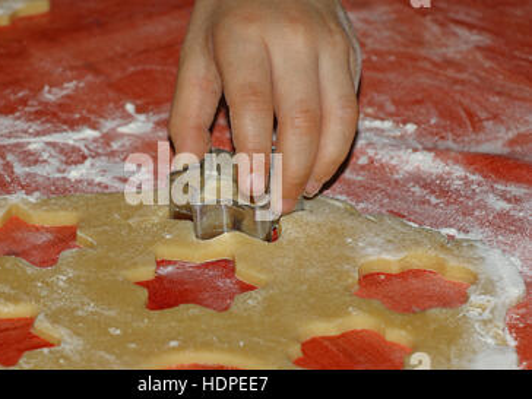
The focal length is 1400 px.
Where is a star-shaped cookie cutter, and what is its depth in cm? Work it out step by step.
Pixel: (219, 205)
Edge pixels: (170, 176), (278, 233)
Span in the image = sqrt((278 - 170)^2 + (233 - 176)^2) = 122 px
Physical span ≈ 5.0 cm
Depth = focal length * physical span / span in the image = 1400 * 5.0 / 122 = 57.4 cm
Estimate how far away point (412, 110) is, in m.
0.681
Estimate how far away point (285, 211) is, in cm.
57.2
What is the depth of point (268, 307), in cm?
53.1
